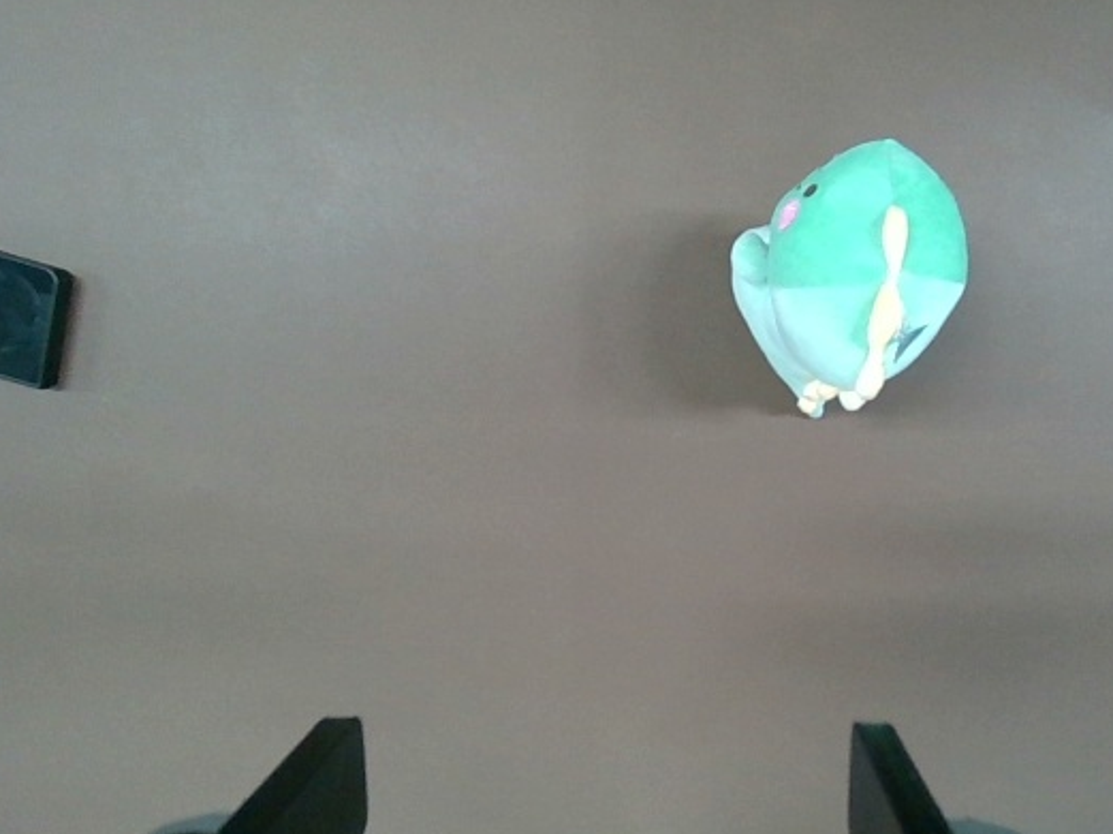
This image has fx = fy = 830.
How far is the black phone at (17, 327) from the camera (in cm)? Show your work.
Real span: about 8.3 cm
Opposite edges: (9, 379), (28, 261)
Span in pixels = sqrt((28 - 9)^2 + (379 - 261)^2) = 120 px
Distance from the camera = focal length * real span / span in pixels = 830 * 8.3 / 120 = 57.4 cm
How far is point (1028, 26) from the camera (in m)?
0.56
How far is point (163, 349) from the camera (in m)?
0.58
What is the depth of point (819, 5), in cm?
55.4
